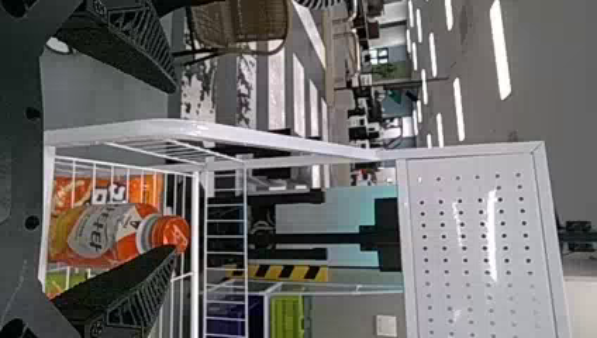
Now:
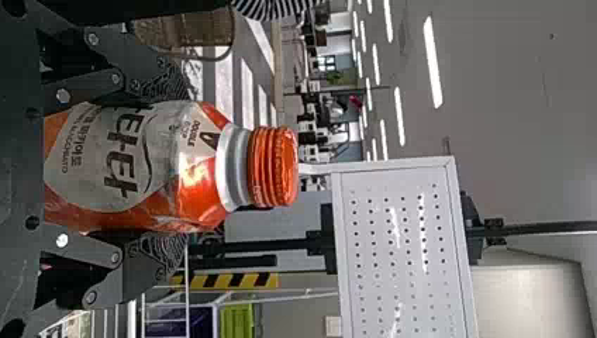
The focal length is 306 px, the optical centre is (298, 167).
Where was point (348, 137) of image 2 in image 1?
[401, 132]
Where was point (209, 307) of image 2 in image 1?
[260, 296]
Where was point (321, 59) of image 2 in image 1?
[373, 52]
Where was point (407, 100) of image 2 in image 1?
[468, 92]
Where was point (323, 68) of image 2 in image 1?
[375, 61]
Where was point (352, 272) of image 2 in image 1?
[419, 266]
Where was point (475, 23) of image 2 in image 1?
[555, 0]
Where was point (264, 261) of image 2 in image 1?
[314, 254]
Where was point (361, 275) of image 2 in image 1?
[428, 270]
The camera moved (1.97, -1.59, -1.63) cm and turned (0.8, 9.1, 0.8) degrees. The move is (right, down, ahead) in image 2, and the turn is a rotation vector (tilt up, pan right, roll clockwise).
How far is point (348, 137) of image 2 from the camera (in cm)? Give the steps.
Same point in image 1: (401, 132)
Lens distortion: small
With the camera's turn undone = (401, 132) rotated by (-0.8, -9.1, -0.8) degrees = (349, 137)
Disparity in x = 349 - 348 = 1 px, too small to triangulate
Depth by eye ≈ 856.3 cm
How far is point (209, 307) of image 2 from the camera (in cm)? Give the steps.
Same point in image 1: (260, 296)
Lens distortion: small
With the camera's turn undone = (260, 296) rotated by (-0.8, -9.1, -0.8) degrees = (211, 306)
Disparity in x = 211 - 209 = 2 px, too small to triangulate
Depth by eye ≈ 187.1 cm
